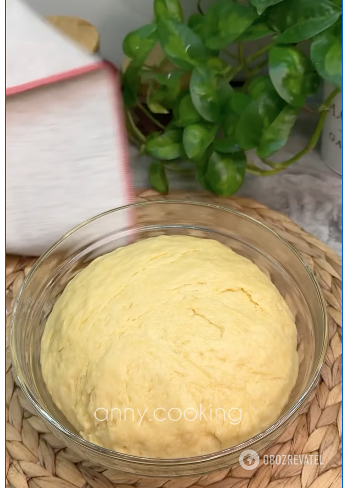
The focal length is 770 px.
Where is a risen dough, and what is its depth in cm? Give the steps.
Pixel: (170, 348)
Edge pixels: (43, 354), (296, 344)
Span in pixels = √((296 - 43)² + (354 - 344)²) = 253 px
Physical span ≈ 19.6 cm
Distance = focal length · physical span / span in pixels = 770 · 19.6 / 253 = 59.7 cm
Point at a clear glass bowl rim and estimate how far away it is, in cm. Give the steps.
Pixel: (169, 461)
Edge pixels: (14, 371), (326, 334)
Span in pixels = √((326 - 14)² + (371 - 334)²) = 314 px
Physical span ≈ 22.9 cm
Distance = focal length · physical span / span in pixels = 770 · 22.9 / 314 = 56.2 cm
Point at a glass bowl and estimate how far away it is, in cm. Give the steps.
Pixel: (144, 228)
Edge pixels: (10, 333), (321, 298)
Span in pixels = √((321 - 10)² + (333 - 298)²) = 313 px
Physical span ≈ 27.3 cm
Distance = focal length · physical span / span in pixels = 770 · 27.3 / 313 = 67.2 cm
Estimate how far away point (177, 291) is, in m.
0.621
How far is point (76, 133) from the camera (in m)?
0.701
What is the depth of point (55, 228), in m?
0.722
